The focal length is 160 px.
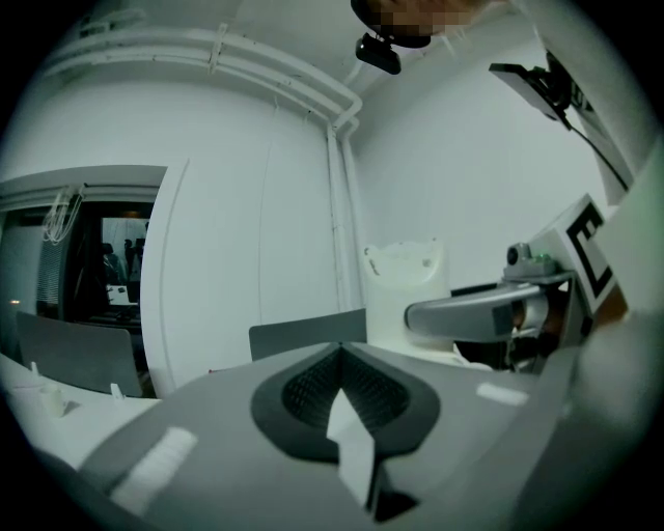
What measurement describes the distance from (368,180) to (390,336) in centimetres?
133.9

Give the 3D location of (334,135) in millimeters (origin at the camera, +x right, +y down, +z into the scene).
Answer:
(13, -1149, 1143)

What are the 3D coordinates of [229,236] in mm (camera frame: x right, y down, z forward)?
(-497, -137, 667)

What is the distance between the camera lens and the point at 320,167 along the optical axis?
1106 millimetres

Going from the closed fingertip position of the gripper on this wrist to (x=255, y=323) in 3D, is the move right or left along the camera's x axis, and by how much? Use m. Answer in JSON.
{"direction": "left", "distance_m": 0.381}

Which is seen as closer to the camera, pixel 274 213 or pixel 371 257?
pixel 371 257

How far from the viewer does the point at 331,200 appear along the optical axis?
1.10 metres

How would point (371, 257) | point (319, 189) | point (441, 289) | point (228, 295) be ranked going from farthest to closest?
point (319, 189)
point (228, 295)
point (371, 257)
point (441, 289)

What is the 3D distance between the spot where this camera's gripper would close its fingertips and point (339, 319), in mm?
592

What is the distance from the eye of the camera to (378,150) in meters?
1.12

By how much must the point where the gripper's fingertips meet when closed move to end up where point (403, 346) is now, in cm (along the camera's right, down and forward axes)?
(5.2, 1.7, 1.0)

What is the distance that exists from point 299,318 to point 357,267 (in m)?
0.54

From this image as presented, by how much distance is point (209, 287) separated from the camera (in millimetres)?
581

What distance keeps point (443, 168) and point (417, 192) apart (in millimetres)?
227

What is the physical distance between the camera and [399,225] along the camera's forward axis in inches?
39.56

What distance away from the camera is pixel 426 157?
0.83m

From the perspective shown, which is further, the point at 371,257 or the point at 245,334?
the point at 245,334

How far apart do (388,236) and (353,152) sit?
3.096 feet

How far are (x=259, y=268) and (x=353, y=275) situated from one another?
0.61m

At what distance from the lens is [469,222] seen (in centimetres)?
67.9

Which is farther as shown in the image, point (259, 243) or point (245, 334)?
point (259, 243)

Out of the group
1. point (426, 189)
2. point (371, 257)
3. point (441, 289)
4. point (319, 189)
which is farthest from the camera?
point (319, 189)

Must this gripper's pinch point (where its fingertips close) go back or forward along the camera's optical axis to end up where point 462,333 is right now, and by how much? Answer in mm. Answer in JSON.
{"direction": "back", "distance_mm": 25}

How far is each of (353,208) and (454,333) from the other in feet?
3.87

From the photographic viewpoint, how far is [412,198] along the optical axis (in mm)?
933

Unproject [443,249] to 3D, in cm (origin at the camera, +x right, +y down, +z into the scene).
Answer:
(11.0, -1.6, 13.6)

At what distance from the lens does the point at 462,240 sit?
716mm
